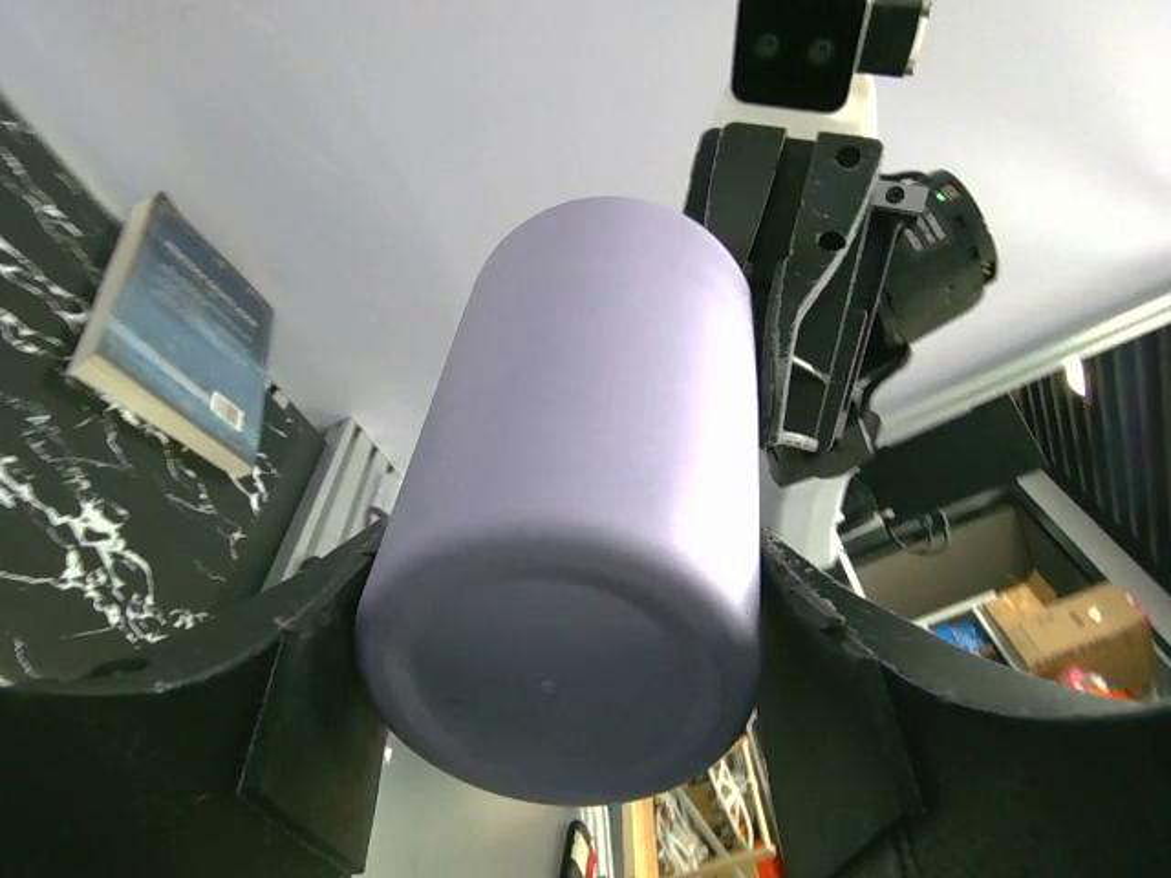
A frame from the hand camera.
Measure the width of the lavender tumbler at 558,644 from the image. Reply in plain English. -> Best guess: 2.4 inches.
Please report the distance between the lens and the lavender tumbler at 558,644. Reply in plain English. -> Maybe 4.1 inches.
